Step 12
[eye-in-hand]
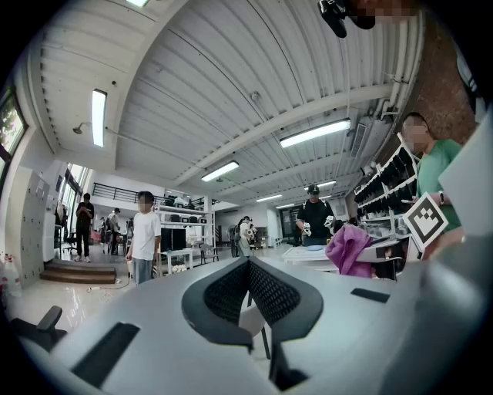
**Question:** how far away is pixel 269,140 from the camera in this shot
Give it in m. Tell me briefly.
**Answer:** Roughly 2.34 meters.

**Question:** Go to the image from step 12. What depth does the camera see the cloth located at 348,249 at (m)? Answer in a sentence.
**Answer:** It's about 0.18 meters away.

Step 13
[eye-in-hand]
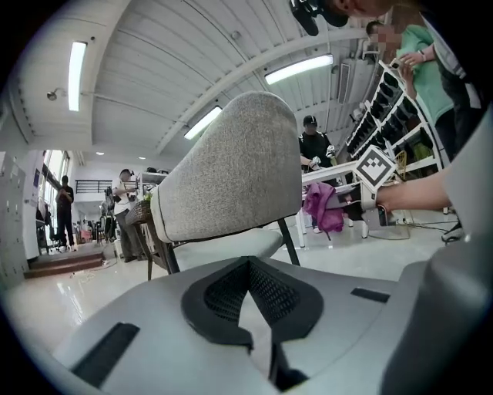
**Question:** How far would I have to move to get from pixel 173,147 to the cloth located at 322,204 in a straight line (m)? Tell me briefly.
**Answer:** Roughly 4.30 meters in a straight line.

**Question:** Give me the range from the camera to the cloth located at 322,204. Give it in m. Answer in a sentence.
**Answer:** The cloth located at 322,204 sits about 0.27 meters away.

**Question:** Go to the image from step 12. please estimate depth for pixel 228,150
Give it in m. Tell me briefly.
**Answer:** 2.29 meters from the camera.

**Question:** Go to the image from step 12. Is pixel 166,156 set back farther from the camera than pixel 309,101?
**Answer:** Yes

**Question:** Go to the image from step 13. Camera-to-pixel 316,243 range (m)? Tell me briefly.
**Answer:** Somewhere near 1.24 meters.

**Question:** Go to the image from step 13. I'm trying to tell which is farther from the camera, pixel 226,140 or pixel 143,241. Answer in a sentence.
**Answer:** That would be pixel 143,241.

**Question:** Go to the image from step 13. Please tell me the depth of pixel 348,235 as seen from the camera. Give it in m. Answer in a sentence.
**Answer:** It's 1.17 meters away.

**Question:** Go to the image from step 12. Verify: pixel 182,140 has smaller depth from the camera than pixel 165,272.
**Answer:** Yes

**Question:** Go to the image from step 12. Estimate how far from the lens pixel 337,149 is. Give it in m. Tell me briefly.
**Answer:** About 2.60 meters from the camera.

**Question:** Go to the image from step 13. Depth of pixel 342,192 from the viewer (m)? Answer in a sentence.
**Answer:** I'd say 0.22 meters.

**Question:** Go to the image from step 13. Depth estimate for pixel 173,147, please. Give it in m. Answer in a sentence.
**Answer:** That's 3.26 meters.

